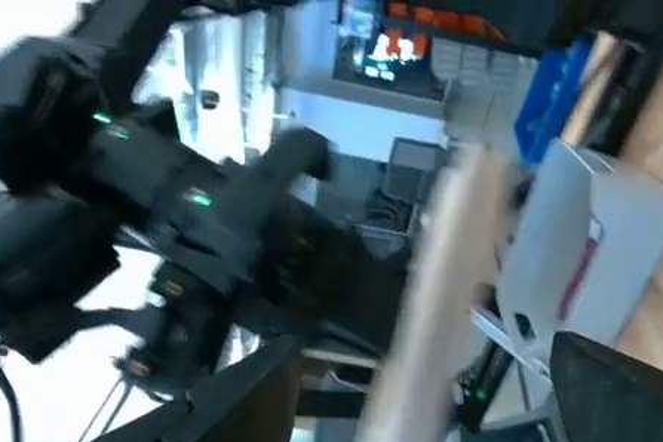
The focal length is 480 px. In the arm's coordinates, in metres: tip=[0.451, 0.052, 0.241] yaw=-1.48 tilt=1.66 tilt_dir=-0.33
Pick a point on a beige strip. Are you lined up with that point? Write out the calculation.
Beige strip: pixel (429, 341)
Where the gripper would land if lowered vertically: right of the image
Offset right in the image ≈ 0.001 m
Offset up in the image ≈ 0.026 m
Image right, in the arm's axes = (cos(yaw), sin(yaw)) = (cos(-1.48), sin(-1.48)) = (0.091, -0.996)
Image up, in the arm's axes = (-sin(yaw), cos(yaw)) = (0.996, 0.091)
Move = offset right · image right + offset up · image up = 0.001 · (0.091, -0.996) + 0.026 · (0.996, 0.091) = (0.026, 0.001) m
Target = tip + move = (0.451, 0.052) + (0.026, 0.001) = (0.477, 0.053) m
Distance to move = √(0.026² + 0.001²) = 0.026 m
Lined up (within 0.02 m)? 0.026 ≥ 0.02, so no
